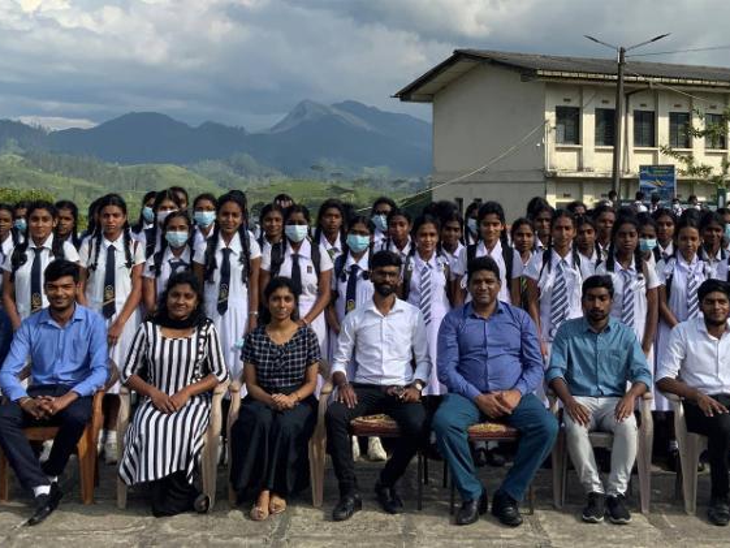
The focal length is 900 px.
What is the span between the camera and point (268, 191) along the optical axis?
51133mm

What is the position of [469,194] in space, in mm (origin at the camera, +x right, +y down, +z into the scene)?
(3705, -2824, 31899)

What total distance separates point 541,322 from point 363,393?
1644mm

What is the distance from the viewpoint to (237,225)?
21.7ft

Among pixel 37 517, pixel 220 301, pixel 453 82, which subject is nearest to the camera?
pixel 37 517

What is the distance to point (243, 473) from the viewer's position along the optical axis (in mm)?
5263

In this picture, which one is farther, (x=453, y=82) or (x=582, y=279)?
(x=453, y=82)

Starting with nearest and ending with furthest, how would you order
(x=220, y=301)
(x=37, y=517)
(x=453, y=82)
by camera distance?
(x=37, y=517) < (x=220, y=301) < (x=453, y=82)

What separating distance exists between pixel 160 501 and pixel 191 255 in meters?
1.98

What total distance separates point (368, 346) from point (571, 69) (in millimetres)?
23271

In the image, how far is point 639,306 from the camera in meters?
6.39

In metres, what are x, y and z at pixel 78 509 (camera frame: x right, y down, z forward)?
(-1.68, 1.38, 5.37)

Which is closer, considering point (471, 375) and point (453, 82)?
point (471, 375)

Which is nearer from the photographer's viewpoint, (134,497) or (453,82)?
(134,497)

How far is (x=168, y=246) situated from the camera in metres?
6.65

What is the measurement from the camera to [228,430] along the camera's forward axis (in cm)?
546

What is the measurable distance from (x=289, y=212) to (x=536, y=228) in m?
2.15

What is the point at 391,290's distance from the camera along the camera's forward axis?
5846 millimetres

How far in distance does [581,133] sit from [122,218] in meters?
23.3

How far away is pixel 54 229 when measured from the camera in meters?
6.95

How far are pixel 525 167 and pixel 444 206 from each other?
22036 mm

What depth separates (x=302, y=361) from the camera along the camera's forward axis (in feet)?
18.3

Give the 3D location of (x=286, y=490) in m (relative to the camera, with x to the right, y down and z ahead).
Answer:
(-0.46, 1.27, 5.33)
